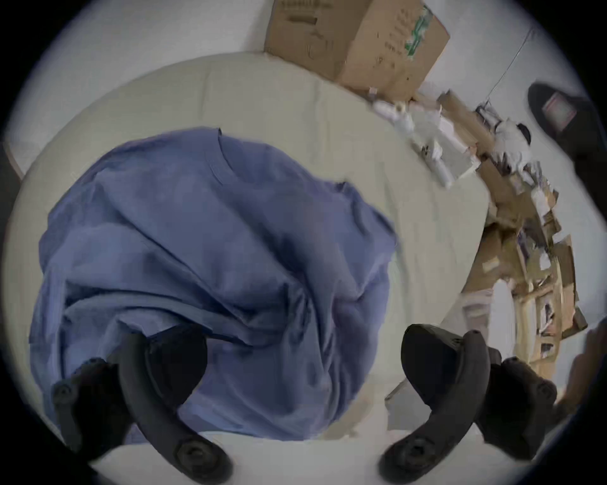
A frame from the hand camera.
At what distance from the camera does pixel (352,169) appear? 24 cm.
Guess how far pixel (320,155) is from the lens. 24 cm.
is pixel (390,174) further away than 60 cm from cam
Answer yes or no. No.
Pixel (378,115) is how far from the camera? 39 cm.
Is pixel (417,240) or is pixel (404,285) the farther one from the camera? Pixel (417,240).
Pixel (320,155) to pixel (404,285), how far? 20 cm.
